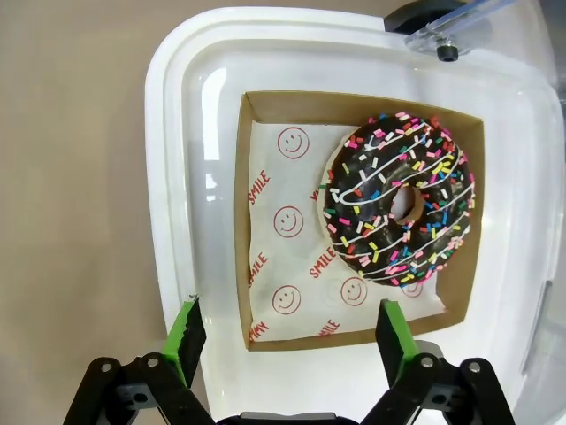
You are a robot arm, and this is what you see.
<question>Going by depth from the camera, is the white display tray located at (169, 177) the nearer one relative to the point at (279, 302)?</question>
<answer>Yep.</answer>
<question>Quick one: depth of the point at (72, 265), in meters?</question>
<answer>About 0.171 m.</answer>
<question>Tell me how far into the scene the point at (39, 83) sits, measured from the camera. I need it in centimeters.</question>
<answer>About 14.9 cm.</answer>
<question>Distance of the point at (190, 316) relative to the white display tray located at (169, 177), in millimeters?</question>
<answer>About 67 mm.</answer>
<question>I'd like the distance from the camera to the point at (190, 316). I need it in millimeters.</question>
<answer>About 133 mm.</answer>
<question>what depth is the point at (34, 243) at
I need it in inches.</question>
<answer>About 6.5 in.</answer>
